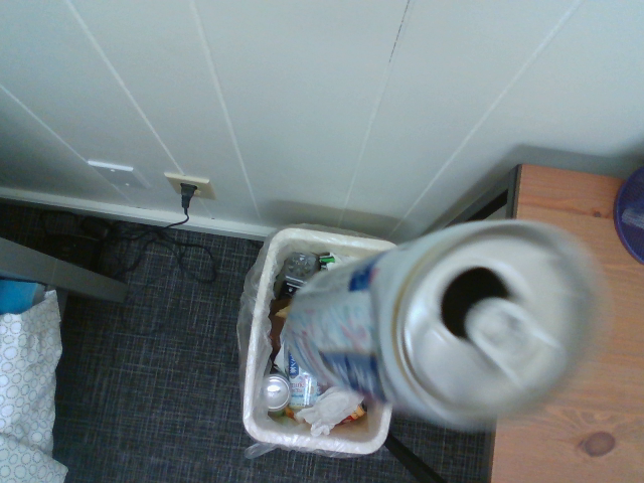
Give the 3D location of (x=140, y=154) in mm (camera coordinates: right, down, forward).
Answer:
(-267, -119, 895)

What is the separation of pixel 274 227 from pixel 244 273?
14.1 centimetres

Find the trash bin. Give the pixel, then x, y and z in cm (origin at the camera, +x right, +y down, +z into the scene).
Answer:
[251,332], at (-11.1, 14.8, 93.6)

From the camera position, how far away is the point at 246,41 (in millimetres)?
515

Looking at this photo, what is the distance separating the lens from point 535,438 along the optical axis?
55.9 centimetres

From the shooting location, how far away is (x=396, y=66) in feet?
1.693

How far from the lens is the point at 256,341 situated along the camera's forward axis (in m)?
0.933

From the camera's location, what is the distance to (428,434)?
4.398 ft

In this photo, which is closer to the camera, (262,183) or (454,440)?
(262,183)

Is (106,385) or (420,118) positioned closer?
(420,118)

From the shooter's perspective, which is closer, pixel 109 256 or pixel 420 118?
pixel 420 118

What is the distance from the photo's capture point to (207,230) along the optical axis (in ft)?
4.464

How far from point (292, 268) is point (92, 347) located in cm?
56.1

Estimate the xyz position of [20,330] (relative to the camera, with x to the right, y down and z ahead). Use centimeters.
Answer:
(-39.6, 12.4, 80.6)

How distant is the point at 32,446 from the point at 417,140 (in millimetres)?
648

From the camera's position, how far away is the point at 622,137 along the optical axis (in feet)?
1.925

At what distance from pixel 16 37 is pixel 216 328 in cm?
85.4

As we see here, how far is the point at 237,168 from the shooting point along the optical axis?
0.888 metres

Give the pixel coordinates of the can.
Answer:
(453, 321)
